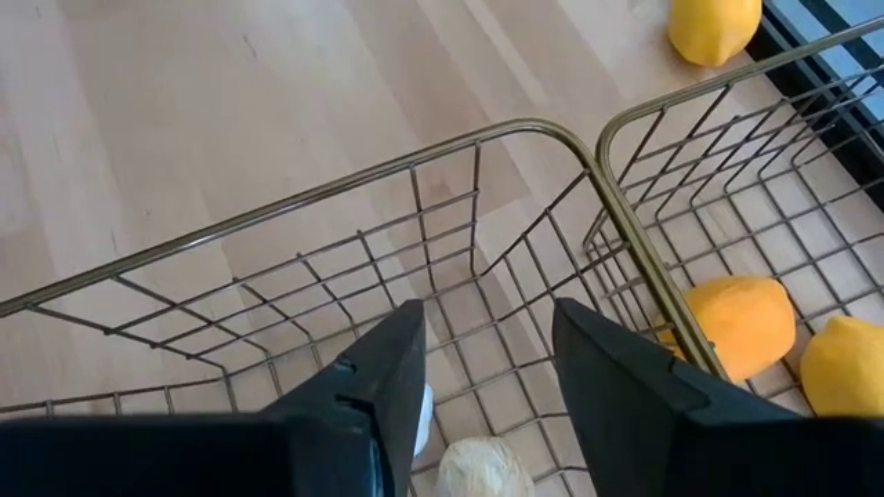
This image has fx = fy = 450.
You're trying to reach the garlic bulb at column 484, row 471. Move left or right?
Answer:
right
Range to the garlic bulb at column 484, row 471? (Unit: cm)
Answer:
21.4
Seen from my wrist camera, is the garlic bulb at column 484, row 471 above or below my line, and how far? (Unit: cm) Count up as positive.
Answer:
-12.0
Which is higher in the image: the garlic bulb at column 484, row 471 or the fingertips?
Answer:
the fingertips
